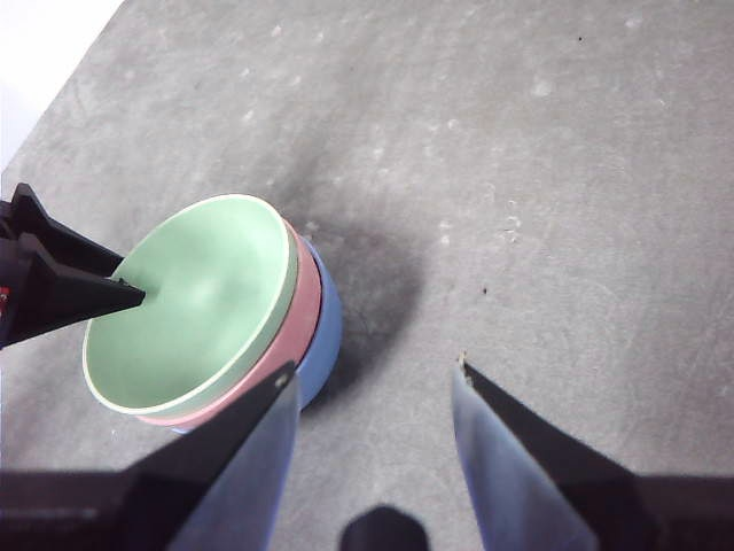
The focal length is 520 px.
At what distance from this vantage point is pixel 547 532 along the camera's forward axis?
0.259 ft

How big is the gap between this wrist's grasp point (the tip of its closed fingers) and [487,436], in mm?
39

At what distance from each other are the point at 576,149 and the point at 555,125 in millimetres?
31

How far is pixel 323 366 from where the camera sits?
1.052 feet

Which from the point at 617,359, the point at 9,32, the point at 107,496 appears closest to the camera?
the point at 107,496

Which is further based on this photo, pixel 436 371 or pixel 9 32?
pixel 9 32

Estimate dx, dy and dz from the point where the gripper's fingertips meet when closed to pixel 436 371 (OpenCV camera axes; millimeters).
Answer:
(40, 39, 208)

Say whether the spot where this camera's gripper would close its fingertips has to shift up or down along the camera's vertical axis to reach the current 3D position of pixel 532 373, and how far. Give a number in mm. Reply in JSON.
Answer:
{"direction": "down", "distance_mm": 35}

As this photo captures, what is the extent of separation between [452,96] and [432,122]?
31 millimetres

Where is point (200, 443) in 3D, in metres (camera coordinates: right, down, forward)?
(-0.030, 0.029, 0.087)

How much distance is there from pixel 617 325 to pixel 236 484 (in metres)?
0.278

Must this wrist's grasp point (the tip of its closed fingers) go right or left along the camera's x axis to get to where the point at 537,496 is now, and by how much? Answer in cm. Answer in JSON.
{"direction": "right", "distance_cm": 2.6}

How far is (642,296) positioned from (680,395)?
2.41 inches

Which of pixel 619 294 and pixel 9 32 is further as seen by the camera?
pixel 9 32

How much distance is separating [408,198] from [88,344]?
0.824 ft

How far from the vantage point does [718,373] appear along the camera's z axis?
27.7 centimetres

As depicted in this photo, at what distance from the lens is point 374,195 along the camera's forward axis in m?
0.440

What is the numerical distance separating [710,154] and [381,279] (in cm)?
23.6

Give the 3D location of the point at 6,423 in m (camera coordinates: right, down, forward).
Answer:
(-0.349, 0.141, 0.488)

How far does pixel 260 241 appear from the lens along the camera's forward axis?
360 mm

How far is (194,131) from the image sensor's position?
1.978 ft

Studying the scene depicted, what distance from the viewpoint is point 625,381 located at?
293 mm

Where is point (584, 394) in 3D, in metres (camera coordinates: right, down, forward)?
(0.120, 0.069, 0.298)

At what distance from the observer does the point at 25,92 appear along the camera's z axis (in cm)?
77.8

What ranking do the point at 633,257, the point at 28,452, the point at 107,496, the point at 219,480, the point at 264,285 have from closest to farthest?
the point at 107,496, the point at 219,480, the point at 633,257, the point at 264,285, the point at 28,452

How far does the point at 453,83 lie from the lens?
0.468 metres

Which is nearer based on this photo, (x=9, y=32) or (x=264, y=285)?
(x=264, y=285)
